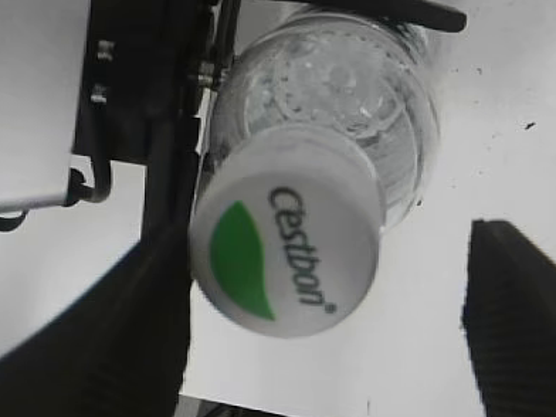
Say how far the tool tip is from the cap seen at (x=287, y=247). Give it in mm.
approx. 12 millimeters

